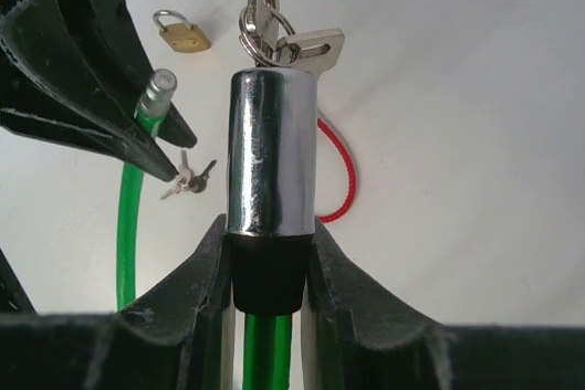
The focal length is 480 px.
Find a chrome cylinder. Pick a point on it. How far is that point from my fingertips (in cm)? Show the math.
Where the fingertips would meet: at (271, 225), depth ≈ 14.9 cm
Chrome cylinder: at (271, 129), depth ≈ 11.4 cm
Forward = object depth − fingertip depth = 11.4 − 14.9 = -3.5 cm
Right of the fingertips ≈ 0.0 cm
Down from the fingertips ≈ -2.7 cm
Straight-line distance = √(forward² + right² + down²) = √((-3.5)² + 0.0² + (-2.7)²) = 4.4 cm
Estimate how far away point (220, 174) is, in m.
0.404
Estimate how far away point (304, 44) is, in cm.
12.7
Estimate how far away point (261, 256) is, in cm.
11.2
